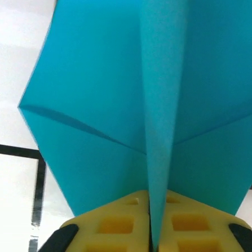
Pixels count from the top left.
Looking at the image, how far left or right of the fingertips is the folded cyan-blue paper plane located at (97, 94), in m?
left 0.022 meters
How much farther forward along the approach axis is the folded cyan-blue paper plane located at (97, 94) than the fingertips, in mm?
around 16 millimeters
